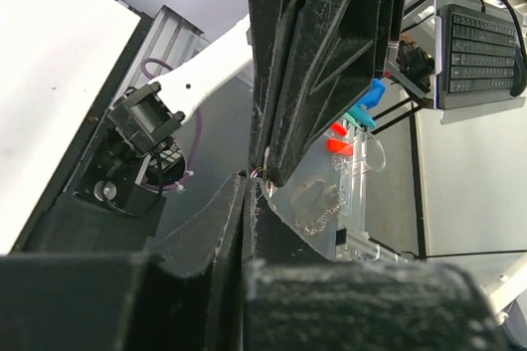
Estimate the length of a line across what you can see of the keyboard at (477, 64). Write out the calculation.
Real span ≈ 14.3 cm
Edge pixels: (475, 103), (480, 12)
Apparent span = √((480 − 475)² + (103 − 12)²) = 91 px
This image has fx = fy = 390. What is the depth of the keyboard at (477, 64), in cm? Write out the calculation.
Depth = focal length × real span ÷ apparent span = 390 × 14.3 ÷ 91 = 61.3 cm
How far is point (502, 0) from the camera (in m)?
0.525
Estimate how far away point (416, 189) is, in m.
2.612
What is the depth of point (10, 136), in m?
0.501
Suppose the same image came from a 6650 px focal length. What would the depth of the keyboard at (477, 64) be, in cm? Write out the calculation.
Depth = focal length × real span ÷ apparent span = 6650 × 14.3 ÷ 91 = 1045.0 cm
